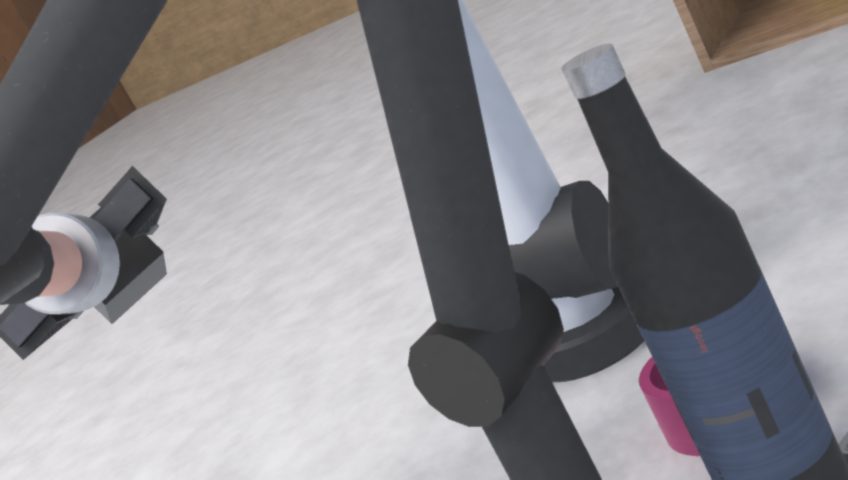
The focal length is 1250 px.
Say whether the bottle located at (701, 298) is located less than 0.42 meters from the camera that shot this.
No.
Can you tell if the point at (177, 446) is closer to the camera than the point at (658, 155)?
No.
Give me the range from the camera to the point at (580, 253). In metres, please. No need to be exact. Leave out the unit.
0.99
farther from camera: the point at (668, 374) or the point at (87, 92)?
point at (668, 374)
